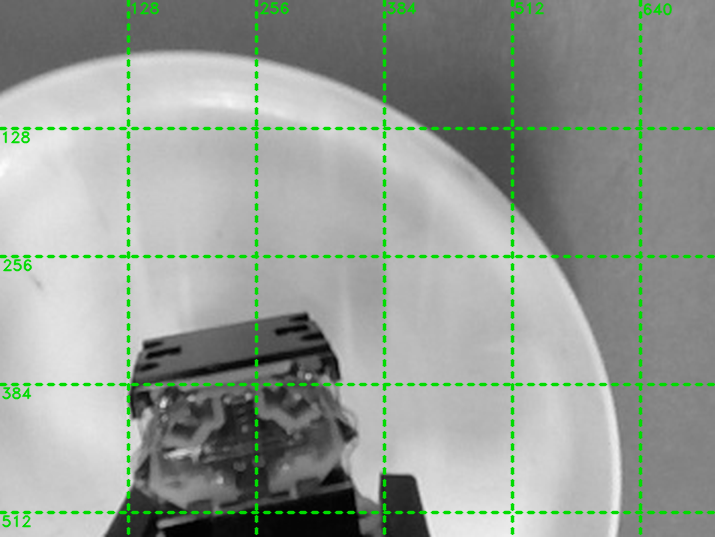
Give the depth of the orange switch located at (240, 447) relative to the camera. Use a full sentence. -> The camera's distance to the orange switch located at (240, 447) comes out to 13.1 cm.
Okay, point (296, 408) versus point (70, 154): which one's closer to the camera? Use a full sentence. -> Of the two, point (296, 408) and point (70, 154), the one nearest the camera is point (296, 408).
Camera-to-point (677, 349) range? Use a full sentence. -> In camera coordinates, point (677, 349) has a depth of 17.9 cm.
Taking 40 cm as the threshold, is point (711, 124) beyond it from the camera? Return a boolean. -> False
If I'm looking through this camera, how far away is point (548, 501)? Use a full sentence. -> Point (548, 501) has a depth from the camera of 18.1 cm.
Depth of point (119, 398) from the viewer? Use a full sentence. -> Point (119, 398) is at a depth of 19.2 cm.
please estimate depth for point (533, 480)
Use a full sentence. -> The camera sees point (533, 480) at a depth of 18.1 cm.
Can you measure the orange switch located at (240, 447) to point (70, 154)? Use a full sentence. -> The vector from the orange switch located at (240, 447) to point (70, 154) has a length of 8.5 cm.
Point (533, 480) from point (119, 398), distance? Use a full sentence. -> Point (119, 398) lies at a distance from point (533, 480) of about 9.9 cm.
